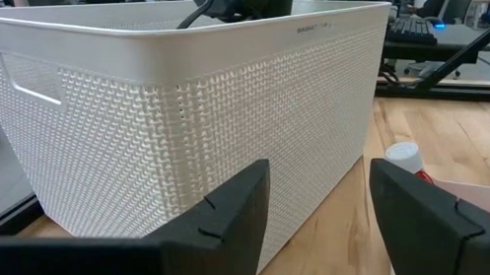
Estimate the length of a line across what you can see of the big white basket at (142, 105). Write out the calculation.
Physical span ≈ 39.2 cm
Opposite edges: (7, 135), (365, 135)
Apparent span = 365 − 7 = 358 px
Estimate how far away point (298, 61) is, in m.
0.241
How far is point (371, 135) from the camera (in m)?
0.552
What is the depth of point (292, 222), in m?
0.308
